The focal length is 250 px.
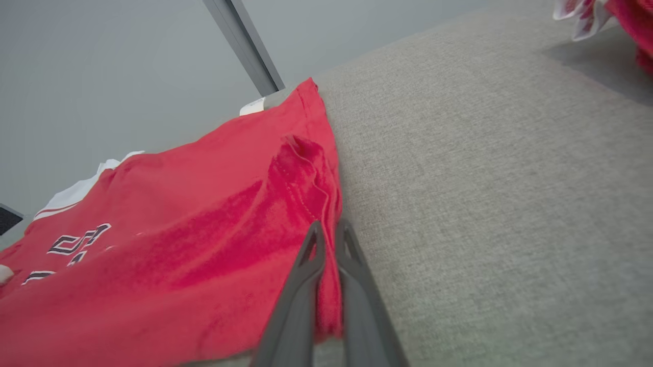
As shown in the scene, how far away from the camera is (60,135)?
624 millimetres

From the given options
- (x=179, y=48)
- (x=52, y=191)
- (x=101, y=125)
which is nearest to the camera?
(x=179, y=48)

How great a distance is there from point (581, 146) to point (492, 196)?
0.051 m

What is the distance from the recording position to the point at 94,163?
695 mm

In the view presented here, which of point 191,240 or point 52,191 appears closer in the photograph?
point 191,240

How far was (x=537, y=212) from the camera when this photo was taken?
102 millimetres

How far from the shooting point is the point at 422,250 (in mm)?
107

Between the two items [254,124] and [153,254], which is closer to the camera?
[153,254]

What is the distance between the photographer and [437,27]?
0.879ft

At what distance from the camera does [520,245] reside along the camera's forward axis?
0.317 ft

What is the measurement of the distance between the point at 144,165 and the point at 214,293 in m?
0.193

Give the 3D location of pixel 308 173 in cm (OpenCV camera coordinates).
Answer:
(-0.9, -1.6, 13.1)

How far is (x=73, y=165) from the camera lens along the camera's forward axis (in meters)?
0.691

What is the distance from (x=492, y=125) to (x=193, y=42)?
1.971ft

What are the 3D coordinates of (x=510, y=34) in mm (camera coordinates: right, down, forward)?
(148, -136, 195)

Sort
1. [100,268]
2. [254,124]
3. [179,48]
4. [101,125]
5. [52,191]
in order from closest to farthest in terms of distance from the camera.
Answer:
1. [100,268]
2. [254,124]
3. [179,48]
4. [101,125]
5. [52,191]

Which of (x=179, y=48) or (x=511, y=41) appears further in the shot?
(x=179, y=48)

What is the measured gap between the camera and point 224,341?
105 millimetres

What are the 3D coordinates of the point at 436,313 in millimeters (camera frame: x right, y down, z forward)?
(41, 40, 92)

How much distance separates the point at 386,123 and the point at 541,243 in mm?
111

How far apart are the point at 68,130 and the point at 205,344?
829mm

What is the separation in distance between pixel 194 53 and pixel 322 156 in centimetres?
56.5

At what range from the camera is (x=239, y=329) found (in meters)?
0.105
